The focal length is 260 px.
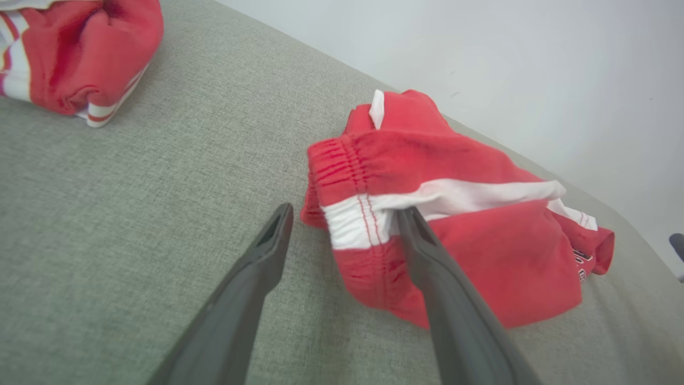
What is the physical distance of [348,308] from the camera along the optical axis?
0.14 meters

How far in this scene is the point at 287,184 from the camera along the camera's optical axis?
0.533ft

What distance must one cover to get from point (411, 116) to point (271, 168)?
9.6cm

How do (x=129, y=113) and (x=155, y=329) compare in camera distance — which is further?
(x=129, y=113)

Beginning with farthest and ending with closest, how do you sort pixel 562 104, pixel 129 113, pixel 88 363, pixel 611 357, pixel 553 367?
pixel 562 104
pixel 611 357
pixel 553 367
pixel 129 113
pixel 88 363

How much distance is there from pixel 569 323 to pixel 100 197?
31.9cm

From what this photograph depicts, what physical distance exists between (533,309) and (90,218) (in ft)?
0.75

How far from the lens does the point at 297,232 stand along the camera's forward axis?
14.6 centimetres

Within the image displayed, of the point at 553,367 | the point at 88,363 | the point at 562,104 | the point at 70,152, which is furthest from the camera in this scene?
the point at 562,104

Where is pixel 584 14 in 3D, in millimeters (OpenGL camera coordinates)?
(458, 362, -459)

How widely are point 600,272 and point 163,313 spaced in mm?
348

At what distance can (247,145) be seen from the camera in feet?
0.55

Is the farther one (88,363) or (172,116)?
(172,116)

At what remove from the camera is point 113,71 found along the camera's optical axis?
125mm

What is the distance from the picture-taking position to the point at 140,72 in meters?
0.15

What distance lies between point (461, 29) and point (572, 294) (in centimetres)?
53.0

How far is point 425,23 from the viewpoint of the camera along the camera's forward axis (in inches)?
19.37

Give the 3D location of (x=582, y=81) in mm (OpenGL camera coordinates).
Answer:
(513, 268, -533)

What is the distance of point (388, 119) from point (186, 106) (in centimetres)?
13.2

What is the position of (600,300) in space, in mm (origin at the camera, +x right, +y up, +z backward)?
(244, -90, -235)

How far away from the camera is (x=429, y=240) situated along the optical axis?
0.09 m

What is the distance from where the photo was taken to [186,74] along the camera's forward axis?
0.612ft
